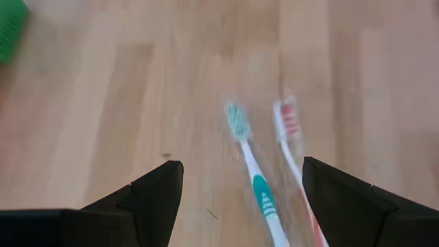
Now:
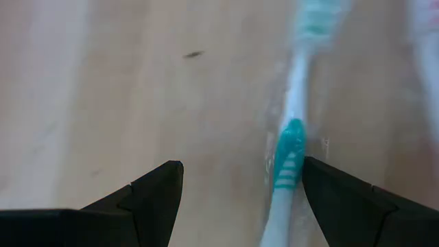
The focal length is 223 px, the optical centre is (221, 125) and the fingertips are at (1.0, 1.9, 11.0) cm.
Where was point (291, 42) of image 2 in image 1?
[231, 141]
